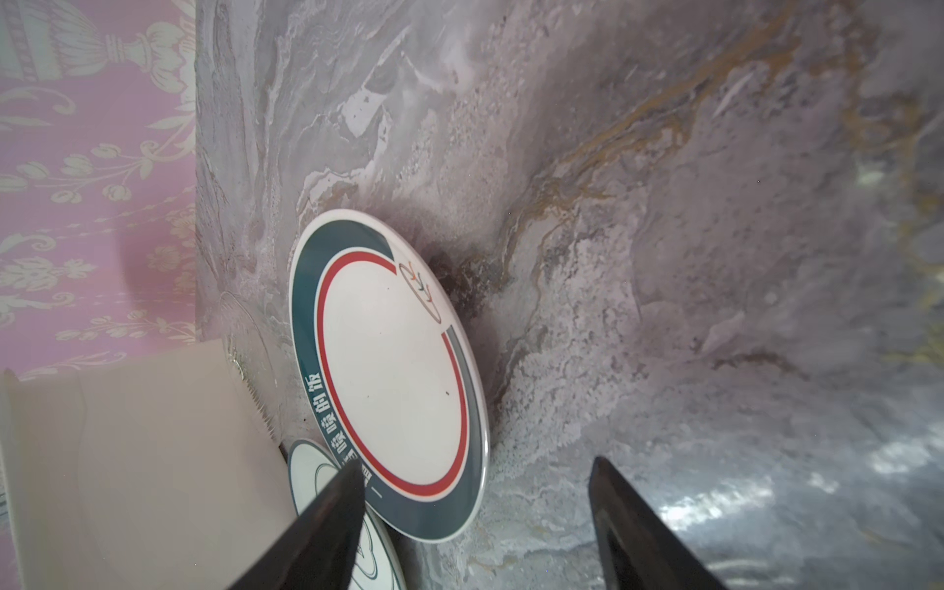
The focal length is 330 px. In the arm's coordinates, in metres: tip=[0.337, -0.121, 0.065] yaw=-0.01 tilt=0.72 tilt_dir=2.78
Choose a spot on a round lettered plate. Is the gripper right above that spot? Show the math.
Round lettered plate: pixel (388, 369)
Where the gripper would land: (554, 395)
Error right in the image ≈ -0.106 m
Error up in the image ≈ -0.022 m (measured in the arm's xy plane; from this camera angle, the point appears above the landing spot)
Image right, in the arm's axes = (cos(yaw), sin(yaw)) = (cos(-0.01), sin(-0.01)) = (1.000, -0.010)
Image up, in the arm's axes = (-sin(yaw), cos(yaw)) = (0.010, 1.000)
Move = error right × image right + error up × image up = -0.106 × (1.000, -0.010) + (-0.022) × (0.010, 1.000) = (-0.106, -0.021) m
New position = tip + move = (0.337, -0.121) + (-0.106, -0.021) = (0.231, -0.142) m
Length of the move = √((-0.106)² + (-0.021)²) = 0.108 m
Lined up (within 0.02 m)? 0.108 ≥ 0.02, so no
